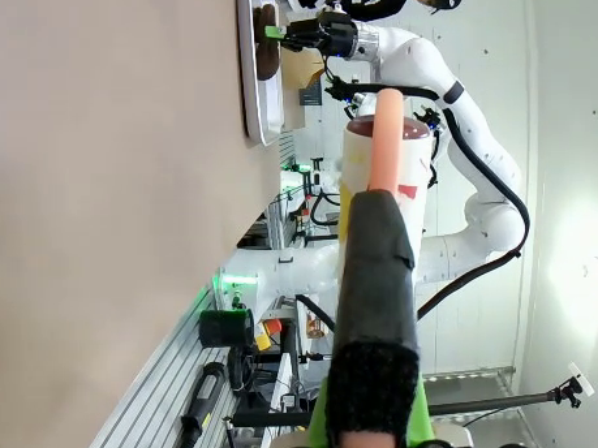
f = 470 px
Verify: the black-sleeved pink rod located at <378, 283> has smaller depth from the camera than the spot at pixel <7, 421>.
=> Yep.
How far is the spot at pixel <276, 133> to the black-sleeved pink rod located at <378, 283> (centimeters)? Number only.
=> 104.7
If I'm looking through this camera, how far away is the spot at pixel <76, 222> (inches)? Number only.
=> 11.2
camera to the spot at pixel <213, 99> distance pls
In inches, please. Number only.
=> 24.5
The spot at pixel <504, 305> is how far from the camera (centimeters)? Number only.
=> 436.2
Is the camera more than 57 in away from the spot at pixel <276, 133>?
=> Nope.
